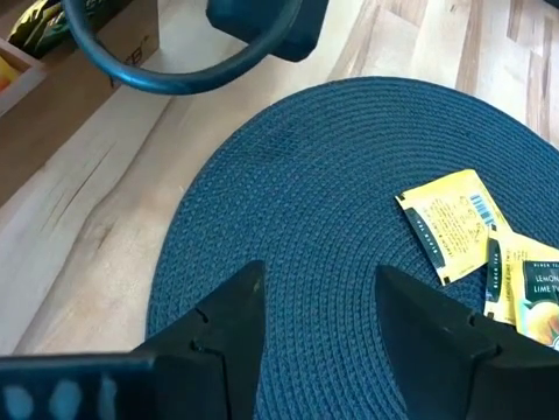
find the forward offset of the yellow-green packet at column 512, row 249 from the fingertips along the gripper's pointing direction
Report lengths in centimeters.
About 14.0 cm.
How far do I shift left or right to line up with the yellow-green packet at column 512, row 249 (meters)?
0.142 m to the right.
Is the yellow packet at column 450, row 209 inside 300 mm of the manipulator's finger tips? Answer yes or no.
Yes.
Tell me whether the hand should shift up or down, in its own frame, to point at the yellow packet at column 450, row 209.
Down.
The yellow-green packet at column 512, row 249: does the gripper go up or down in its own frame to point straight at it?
Down.
